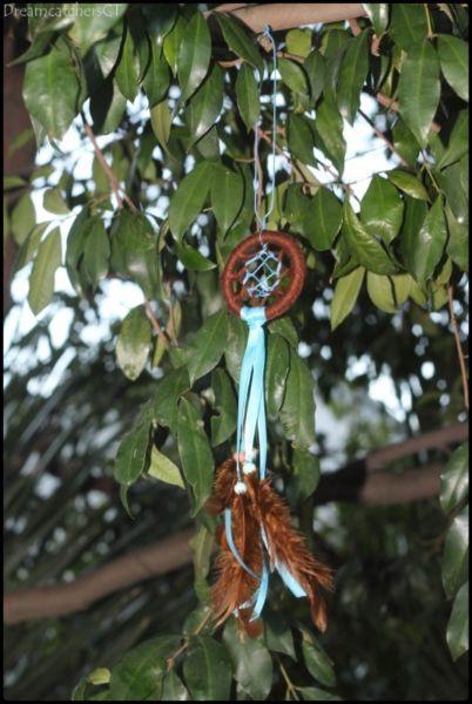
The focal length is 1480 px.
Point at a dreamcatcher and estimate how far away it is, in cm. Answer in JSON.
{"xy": [244, 473], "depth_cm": 102.6}
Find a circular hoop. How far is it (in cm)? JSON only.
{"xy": [289, 270], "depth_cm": 104.6}
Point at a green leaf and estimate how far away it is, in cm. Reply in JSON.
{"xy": [195, 453], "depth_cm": 103.6}
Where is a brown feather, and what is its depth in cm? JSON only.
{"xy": [291, 547], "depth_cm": 101.9}
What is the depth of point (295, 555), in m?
1.017
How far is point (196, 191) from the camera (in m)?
1.069
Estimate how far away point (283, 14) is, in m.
1.071
